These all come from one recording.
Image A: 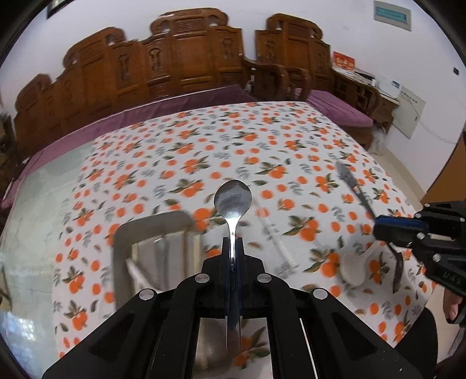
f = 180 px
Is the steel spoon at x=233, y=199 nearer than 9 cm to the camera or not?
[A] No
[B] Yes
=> A
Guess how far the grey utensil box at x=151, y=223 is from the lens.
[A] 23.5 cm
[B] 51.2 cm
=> A
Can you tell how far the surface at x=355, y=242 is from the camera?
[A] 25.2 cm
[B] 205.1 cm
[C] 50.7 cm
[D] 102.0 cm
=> A
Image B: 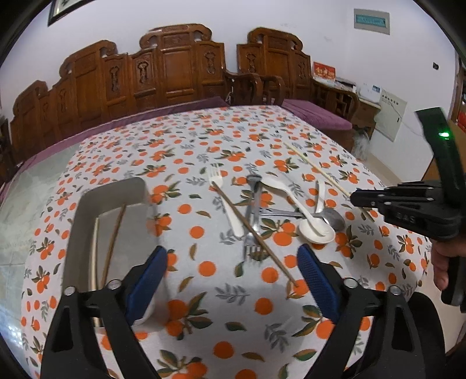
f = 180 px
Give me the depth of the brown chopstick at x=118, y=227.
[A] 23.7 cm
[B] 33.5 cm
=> A
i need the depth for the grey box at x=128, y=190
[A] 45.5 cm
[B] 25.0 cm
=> B
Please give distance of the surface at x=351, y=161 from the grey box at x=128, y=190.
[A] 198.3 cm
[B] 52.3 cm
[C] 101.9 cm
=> B
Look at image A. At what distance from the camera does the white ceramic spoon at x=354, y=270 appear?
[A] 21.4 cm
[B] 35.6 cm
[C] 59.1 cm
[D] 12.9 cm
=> A
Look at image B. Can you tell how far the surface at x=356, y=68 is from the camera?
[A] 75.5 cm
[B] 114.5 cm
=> B
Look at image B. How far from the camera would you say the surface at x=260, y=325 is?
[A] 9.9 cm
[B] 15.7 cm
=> B
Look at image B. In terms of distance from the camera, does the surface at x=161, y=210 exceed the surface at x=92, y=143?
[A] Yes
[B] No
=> B
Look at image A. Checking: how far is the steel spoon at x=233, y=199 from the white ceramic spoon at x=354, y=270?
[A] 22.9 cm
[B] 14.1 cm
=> A
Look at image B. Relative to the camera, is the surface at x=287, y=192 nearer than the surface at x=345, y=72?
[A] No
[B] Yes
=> B
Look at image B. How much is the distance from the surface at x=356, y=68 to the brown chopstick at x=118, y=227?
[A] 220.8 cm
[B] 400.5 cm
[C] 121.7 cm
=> A
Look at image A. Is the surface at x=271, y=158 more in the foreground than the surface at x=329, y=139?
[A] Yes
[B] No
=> A
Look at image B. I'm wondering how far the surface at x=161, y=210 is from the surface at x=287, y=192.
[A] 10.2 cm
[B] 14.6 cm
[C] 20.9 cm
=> C
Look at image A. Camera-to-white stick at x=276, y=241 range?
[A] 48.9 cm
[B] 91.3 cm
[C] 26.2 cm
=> C
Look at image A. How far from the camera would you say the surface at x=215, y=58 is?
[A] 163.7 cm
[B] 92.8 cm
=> B
